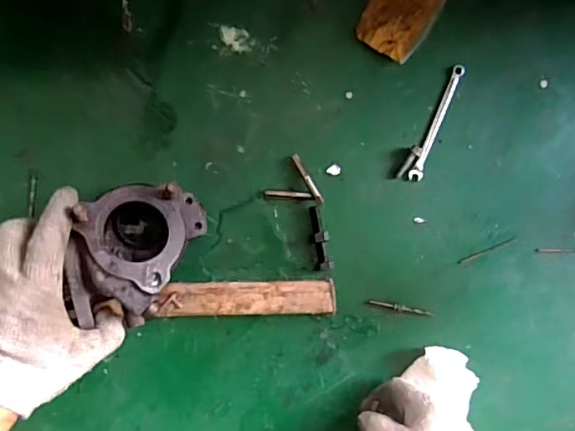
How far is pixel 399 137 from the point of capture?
0.567 m

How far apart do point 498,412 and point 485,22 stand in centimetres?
41.7

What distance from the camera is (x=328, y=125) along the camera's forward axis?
0.572 m

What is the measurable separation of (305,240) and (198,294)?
12.3 cm

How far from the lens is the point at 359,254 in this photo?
56.9 centimetres

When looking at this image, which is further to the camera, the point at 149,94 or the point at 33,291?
the point at 149,94

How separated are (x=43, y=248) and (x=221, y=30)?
289 millimetres

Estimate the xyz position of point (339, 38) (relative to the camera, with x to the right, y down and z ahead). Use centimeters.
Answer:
(5.6, -18.5, 57.5)

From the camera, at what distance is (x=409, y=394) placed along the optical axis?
504 mm

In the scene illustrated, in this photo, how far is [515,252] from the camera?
569 mm

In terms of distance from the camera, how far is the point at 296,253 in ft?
1.844

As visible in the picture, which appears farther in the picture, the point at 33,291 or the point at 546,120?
the point at 546,120

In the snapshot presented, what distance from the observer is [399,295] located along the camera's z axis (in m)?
0.567

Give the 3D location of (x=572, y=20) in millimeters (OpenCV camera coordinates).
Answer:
(313, -212, 589)

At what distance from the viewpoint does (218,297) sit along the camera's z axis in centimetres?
54.4

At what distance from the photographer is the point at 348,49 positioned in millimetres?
574

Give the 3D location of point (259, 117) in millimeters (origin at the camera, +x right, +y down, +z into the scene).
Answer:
(-28, -101, 566)

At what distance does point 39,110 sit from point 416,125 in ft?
1.279

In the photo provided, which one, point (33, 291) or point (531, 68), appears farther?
point (531, 68)

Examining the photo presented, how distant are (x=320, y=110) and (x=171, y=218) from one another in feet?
0.668

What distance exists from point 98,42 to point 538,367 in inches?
22.93
